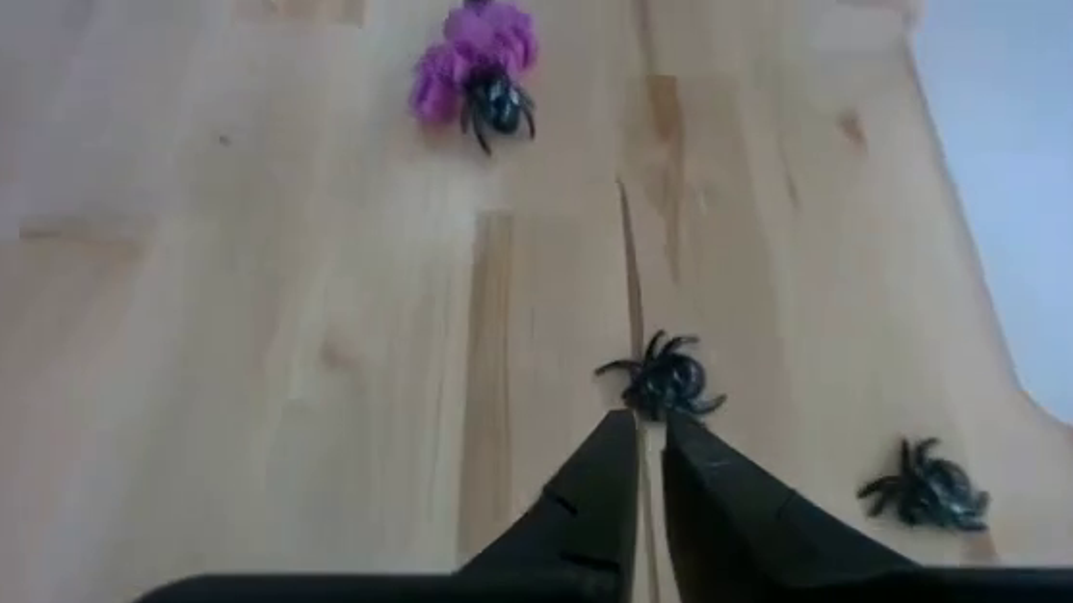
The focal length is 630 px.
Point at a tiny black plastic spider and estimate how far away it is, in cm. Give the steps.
Pixel: (499, 104)
Opposite edges: (467, 81), (514, 132)
Apparent size = √((514 − 467)² + (132 − 81)²) = 69 px
Real size ≈ 2.1 cm
Depth = focal length × real size / apparent size = 630 × 2.1 / 69 = 19.2 cm
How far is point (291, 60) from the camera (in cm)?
20.5
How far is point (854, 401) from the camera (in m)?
0.168
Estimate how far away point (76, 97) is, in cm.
18.8
